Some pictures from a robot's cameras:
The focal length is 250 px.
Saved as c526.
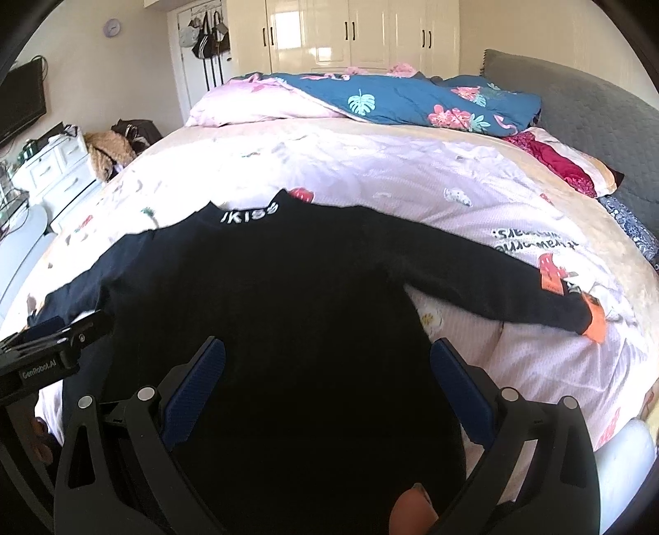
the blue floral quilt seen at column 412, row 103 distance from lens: 80.8 centimetres
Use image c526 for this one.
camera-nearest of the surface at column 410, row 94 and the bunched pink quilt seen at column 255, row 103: the surface at column 410, row 94
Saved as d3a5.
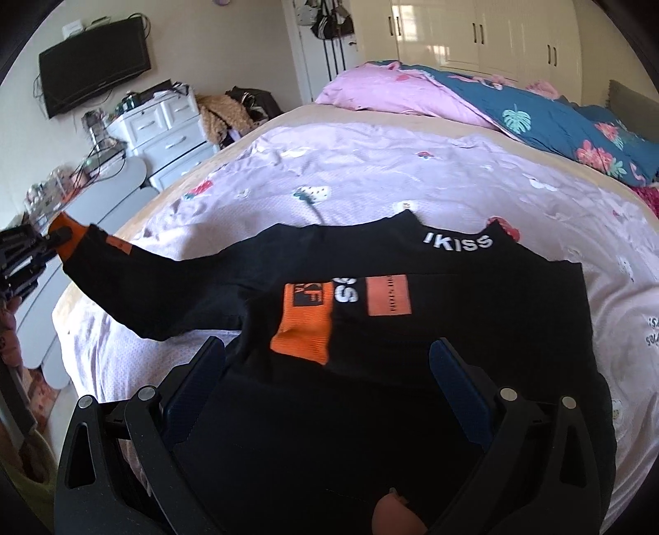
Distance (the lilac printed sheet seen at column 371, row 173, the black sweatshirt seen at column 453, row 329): 33.7 centimetres
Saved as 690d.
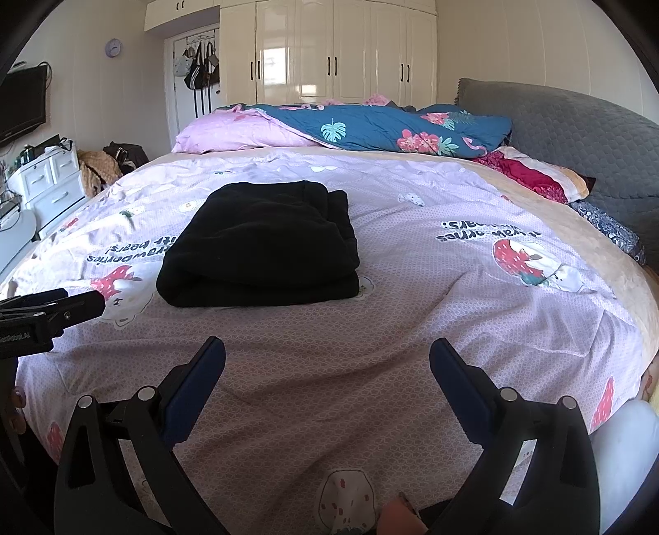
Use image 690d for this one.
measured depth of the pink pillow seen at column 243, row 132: 108.0 centimetres
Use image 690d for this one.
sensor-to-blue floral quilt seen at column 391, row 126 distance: 93.3 centimetres
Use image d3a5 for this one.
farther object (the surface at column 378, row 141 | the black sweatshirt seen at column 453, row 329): the surface at column 378, row 141
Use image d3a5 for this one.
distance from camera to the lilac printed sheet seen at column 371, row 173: 44.5 centimetres
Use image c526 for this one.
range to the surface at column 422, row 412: 16.2 centimetres
